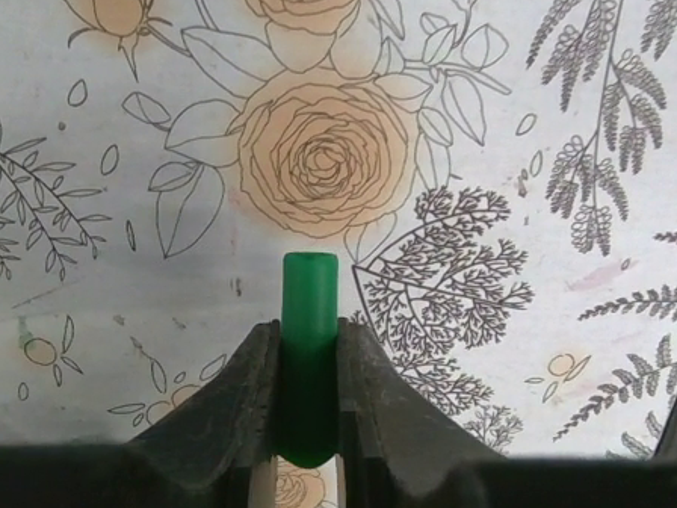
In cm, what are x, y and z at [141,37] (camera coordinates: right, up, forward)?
(-4.0, 4.4, 13.2)

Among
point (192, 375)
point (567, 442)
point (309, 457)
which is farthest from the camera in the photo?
point (567, 442)

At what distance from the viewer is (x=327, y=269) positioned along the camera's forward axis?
0.419 ft

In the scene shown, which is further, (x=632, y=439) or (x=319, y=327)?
(x=632, y=439)

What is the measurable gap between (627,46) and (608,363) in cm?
8.8

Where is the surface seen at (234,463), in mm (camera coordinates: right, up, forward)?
(-11, -22, 69)

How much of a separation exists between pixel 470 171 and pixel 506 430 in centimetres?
8.4

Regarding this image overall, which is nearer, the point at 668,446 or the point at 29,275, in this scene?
the point at 29,275

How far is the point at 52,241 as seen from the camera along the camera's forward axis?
0.497ft

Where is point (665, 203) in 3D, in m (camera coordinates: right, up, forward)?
(0.081, 0.012, 0.161)

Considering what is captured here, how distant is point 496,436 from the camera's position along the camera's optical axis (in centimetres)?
19.3

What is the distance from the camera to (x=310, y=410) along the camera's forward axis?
123mm

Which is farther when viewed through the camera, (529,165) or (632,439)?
(632,439)

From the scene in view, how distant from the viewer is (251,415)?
0.291 ft

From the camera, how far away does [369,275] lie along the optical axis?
0.536 ft

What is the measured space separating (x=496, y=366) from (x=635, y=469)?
0.151m

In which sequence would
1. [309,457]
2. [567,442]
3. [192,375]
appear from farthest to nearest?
1. [567,442]
2. [192,375]
3. [309,457]

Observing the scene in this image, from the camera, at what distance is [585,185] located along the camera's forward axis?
15.7 cm

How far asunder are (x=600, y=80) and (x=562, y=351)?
0.244 feet

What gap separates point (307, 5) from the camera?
0.132 meters

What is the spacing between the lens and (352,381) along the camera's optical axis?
104mm

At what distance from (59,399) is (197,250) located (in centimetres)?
6.0

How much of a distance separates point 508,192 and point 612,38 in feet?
0.131
